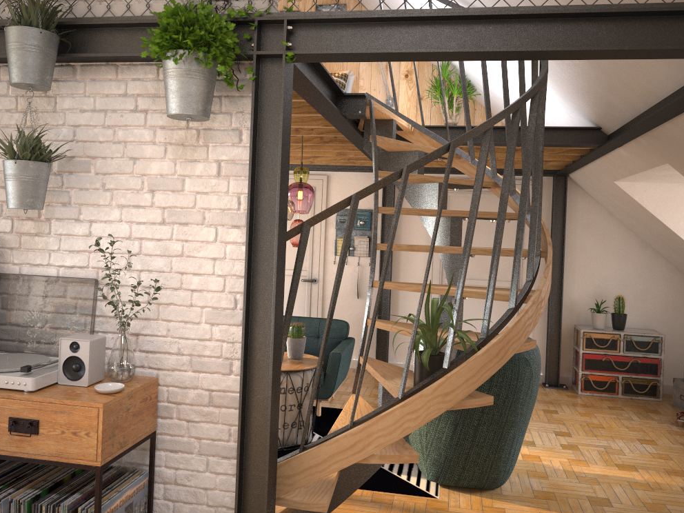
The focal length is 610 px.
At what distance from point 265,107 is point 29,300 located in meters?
1.41

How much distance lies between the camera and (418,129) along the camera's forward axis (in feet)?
15.4

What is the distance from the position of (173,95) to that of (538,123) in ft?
6.52

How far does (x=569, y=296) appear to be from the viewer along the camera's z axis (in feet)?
22.7

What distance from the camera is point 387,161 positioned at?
14.1ft

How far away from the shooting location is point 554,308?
22.5 ft

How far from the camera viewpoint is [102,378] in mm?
2581

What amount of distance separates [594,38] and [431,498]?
2.83 meters

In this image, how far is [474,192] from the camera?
9.43ft

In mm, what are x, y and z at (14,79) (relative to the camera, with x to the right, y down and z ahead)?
(-1370, -739, 2526)

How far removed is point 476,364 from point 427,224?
1479 millimetres

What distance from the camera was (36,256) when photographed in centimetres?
281

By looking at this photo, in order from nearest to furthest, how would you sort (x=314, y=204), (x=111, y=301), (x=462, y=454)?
1. (x=111, y=301)
2. (x=462, y=454)
3. (x=314, y=204)

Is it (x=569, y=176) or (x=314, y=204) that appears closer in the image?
(x=569, y=176)

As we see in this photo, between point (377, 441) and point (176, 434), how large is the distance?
34.6 inches

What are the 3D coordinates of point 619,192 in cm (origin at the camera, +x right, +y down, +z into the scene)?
(263, -61, 577)

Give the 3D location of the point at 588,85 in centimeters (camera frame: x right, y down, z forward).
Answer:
(164, -114, 403)

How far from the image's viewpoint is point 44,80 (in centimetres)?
257

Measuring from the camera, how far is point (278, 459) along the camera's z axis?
9.36ft

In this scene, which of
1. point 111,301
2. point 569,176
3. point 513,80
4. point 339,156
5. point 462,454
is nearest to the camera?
point 111,301

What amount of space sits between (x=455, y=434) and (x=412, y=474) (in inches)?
21.6

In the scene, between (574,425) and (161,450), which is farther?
(574,425)

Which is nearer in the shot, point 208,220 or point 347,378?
point 208,220
